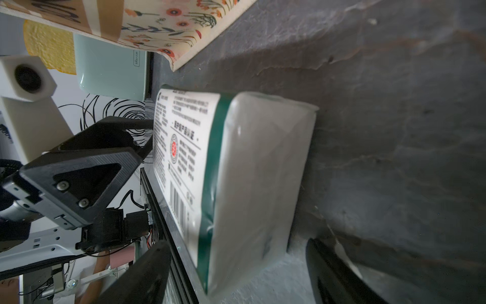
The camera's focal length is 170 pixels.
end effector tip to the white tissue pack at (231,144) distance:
62 millimeters
